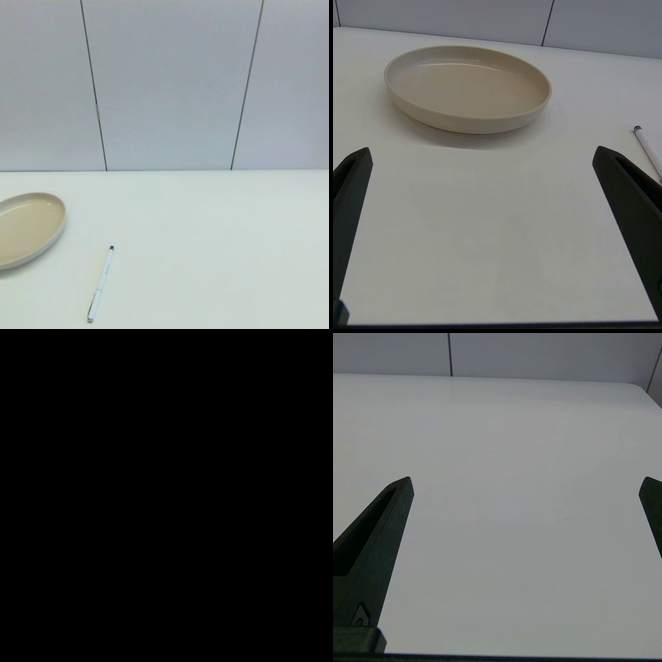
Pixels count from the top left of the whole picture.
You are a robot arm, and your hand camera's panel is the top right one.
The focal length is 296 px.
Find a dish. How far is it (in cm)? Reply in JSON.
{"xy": [468, 87], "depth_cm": 41.2}
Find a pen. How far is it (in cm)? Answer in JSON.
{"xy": [652, 157], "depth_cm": 33.1}
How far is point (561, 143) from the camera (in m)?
0.342
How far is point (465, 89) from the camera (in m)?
0.407
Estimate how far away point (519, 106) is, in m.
0.384
